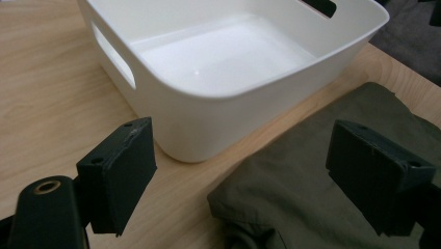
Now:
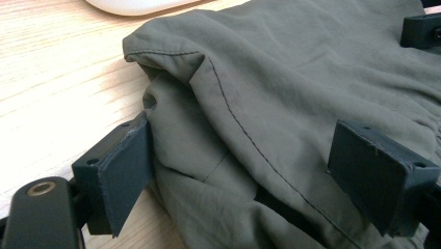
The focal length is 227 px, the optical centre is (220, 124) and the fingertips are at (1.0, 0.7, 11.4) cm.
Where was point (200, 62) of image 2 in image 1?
[271, 233]
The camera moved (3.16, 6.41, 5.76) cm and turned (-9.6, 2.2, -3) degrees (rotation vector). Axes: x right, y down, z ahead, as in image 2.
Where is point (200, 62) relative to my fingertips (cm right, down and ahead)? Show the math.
Match in image 1: (271, 233)
Lens distortion: small
Without the rotation = (271, 233) rotated by (9.6, -2.2, 3) degrees = (255, 191)
Parallax in y = 191 − 62 = 129 px
Pixels from centre = 191 − 124 = 67 px
Depth = (focal length × move down − pixels from centre × move ahead) ÷ parallax = (227 × 6.41 − 67 × 5.76) ÷ 129 = (1455.07 − 385.92) ÷ 129 = 1069.15 ÷ 129 = 8.3 cm
Right of the camera = (x − centre x) × depth ÷ focal length = (200 − 220) × 8.3 ÷ 227 = -0.7 cm
Down from the camera = (y − centre y) × depth ÷ focal length = (62 − 124) × 8.3 ÷ 227 = -2.3 cm
From the fingertips = (right, down, depth) − fingertips = (-0.7, -2.3, 8.3) − (1.0, 0.7, 11.4) = (-1.7, -3.0, -3.1) cm
Is that point where the fingertips would close? no
